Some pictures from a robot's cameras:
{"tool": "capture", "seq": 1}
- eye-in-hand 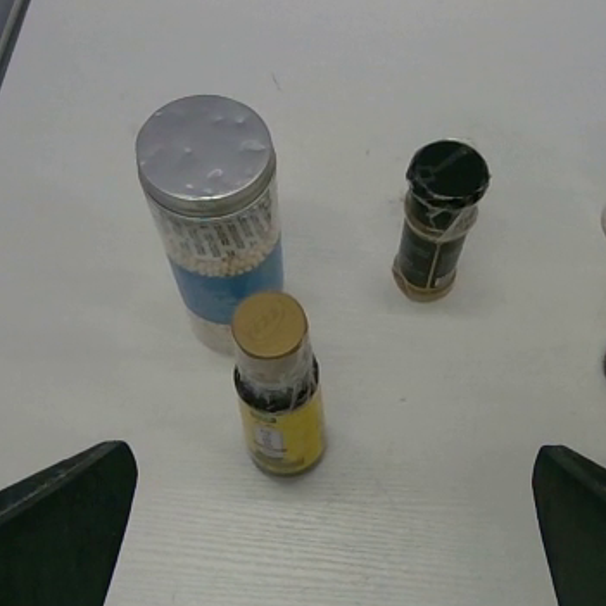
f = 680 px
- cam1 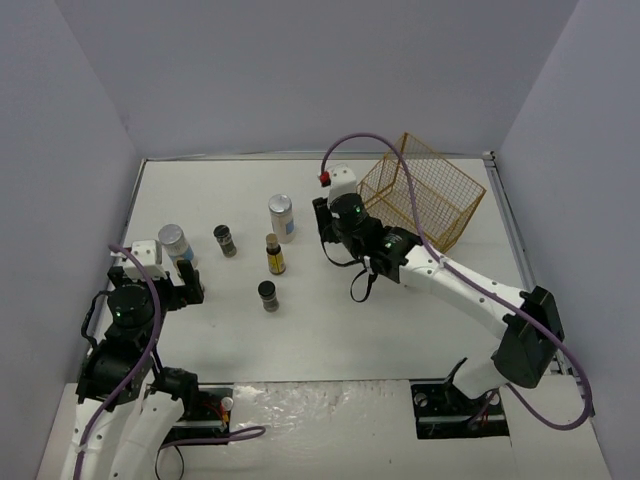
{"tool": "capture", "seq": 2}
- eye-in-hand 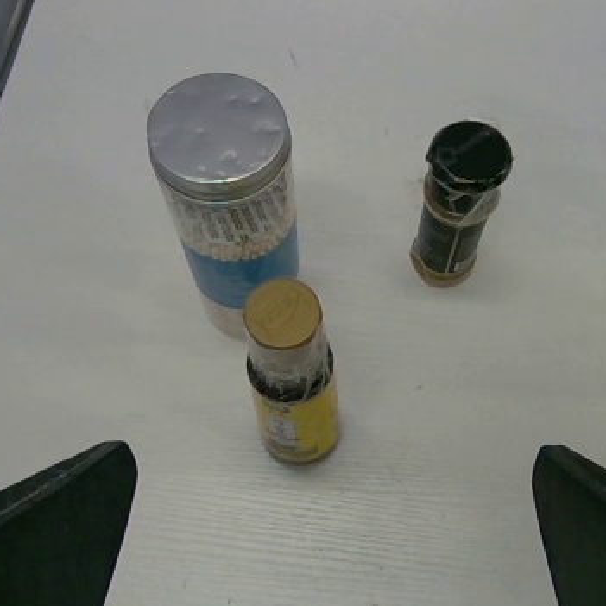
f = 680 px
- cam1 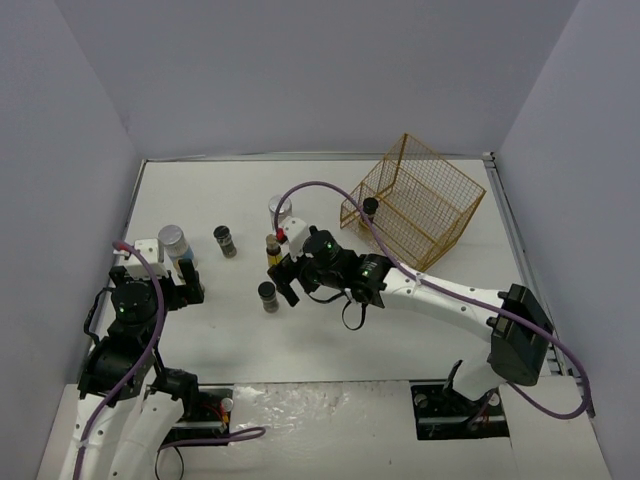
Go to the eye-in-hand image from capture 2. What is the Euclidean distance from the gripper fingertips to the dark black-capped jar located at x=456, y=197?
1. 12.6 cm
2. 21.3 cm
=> 2. 21.3 cm
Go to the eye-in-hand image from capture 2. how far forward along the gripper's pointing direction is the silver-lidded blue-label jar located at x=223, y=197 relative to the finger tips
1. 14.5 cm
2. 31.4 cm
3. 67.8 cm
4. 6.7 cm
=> 1. 14.5 cm
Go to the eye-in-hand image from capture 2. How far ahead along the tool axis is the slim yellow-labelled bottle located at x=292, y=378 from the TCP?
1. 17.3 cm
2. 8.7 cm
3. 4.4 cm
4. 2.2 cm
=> 2. 8.7 cm
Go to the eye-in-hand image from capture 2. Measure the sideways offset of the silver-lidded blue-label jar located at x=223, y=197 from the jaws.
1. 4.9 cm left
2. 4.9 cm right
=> 1. 4.9 cm left
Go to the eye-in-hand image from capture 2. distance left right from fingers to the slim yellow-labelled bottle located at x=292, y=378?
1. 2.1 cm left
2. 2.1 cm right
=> 1. 2.1 cm left
